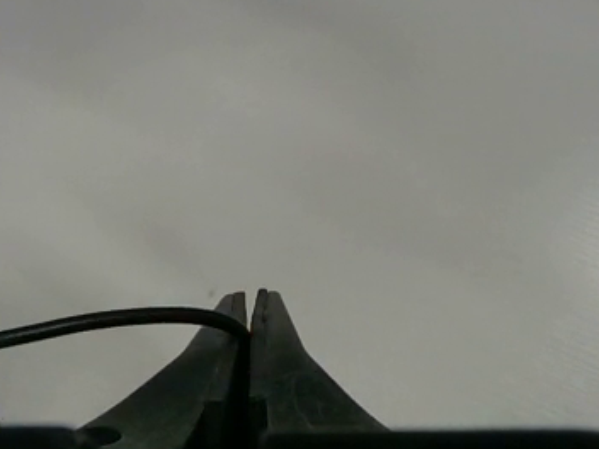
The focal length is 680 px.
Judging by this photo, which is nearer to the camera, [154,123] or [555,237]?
[555,237]

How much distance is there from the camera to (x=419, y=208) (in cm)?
35.5

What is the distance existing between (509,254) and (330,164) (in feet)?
0.353

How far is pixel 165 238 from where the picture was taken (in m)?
0.403

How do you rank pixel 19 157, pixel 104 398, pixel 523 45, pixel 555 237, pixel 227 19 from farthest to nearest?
pixel 19 157
pixel 227 19
pixel 104 398
pixel 523 45
pixel 555 237

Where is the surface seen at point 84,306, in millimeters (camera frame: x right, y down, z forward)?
(-133, 51, 412)

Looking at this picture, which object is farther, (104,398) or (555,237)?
(104,398)

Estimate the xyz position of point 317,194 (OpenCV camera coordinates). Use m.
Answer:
(0.010, -0.017, 0.376)

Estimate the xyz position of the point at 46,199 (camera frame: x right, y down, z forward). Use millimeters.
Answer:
(-168, -16, 441)

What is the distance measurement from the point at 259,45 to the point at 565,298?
0.227 metres

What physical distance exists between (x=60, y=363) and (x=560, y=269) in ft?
0.956

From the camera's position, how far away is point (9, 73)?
479mm

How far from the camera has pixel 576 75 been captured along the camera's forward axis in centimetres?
34.3

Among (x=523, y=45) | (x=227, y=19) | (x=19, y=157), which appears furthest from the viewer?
(x=19, y=157)

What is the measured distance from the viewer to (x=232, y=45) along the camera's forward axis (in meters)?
0.418

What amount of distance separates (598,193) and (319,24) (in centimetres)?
18.3

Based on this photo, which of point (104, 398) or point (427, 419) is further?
point (104, 398)

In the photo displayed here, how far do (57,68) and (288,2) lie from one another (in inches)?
6.83

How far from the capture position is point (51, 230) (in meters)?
0.434

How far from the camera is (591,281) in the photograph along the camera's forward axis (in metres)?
0.319

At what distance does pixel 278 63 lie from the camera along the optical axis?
40.4 centimetres

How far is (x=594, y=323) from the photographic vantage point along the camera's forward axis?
0.314m

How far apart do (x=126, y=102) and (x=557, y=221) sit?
27.2 centimetres
